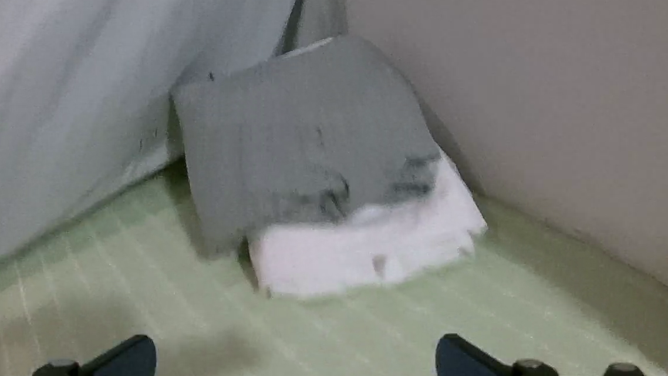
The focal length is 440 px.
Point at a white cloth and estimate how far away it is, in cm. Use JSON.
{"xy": [383, 244], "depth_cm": 39.6}
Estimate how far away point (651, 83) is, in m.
0.275
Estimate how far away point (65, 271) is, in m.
0.479
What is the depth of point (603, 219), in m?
0.381
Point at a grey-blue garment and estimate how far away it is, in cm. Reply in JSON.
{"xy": [317, 133], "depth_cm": 44.3}
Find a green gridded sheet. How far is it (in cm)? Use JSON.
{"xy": [252, 372], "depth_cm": 34.6}
